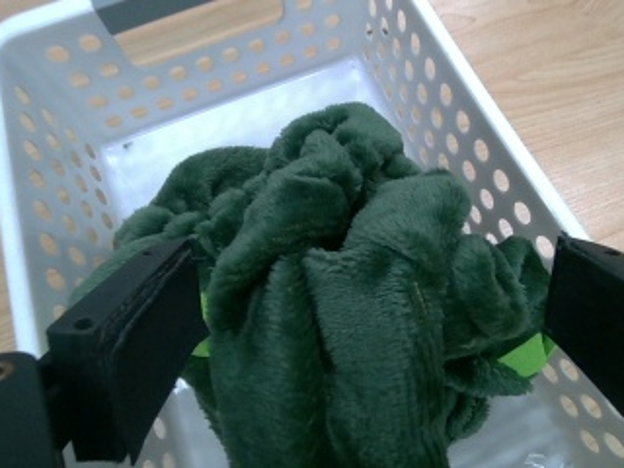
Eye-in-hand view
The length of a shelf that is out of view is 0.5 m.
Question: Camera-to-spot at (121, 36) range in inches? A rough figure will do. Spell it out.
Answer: eight inches

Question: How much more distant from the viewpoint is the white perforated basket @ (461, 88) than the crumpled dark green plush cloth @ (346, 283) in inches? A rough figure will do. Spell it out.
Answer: two inches

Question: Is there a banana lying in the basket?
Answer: No, there isn't

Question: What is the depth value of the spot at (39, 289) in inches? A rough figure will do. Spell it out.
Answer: five inches

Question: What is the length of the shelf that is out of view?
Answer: The shelf is 0.5 m long.

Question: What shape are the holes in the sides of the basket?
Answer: Round or oval

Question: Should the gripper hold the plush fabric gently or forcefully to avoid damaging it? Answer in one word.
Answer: Gently

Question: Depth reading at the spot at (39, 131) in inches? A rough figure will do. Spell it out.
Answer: seven inches

